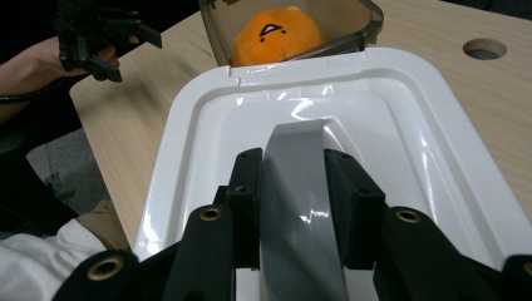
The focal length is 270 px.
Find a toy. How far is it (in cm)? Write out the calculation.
Pixel: (281, 33)
Endpoints: (233, 52), (311, 20)
Apparent size = √((311 - 233)² + (52 - 20)²) = 84 px
True size ≈ 10.5 cm
Distance from the camera = focal length × true size / apparent size = 270 × 10.5 / 84 = 33.8 cm
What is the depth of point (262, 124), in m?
0.162
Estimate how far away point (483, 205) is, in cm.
9.6
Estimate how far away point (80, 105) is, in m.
0.528
